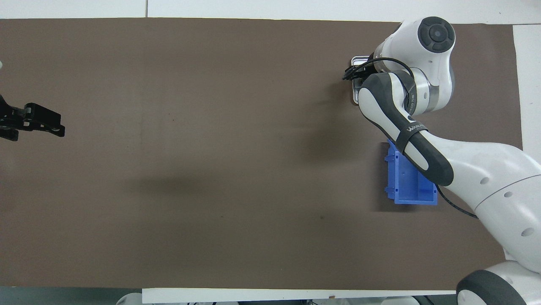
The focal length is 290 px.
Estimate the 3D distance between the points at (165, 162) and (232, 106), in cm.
25.5
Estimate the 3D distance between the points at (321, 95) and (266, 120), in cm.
18.4
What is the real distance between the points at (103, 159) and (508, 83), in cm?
123.2
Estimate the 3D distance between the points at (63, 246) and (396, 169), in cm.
95.6
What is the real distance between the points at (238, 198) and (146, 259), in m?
0.307
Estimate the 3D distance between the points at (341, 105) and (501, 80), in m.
0.494
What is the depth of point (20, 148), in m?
0.850
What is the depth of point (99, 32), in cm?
88.2
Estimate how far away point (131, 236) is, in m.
0.819
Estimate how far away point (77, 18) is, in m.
0.887
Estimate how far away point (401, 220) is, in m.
0.840
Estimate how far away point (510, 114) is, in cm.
86.6
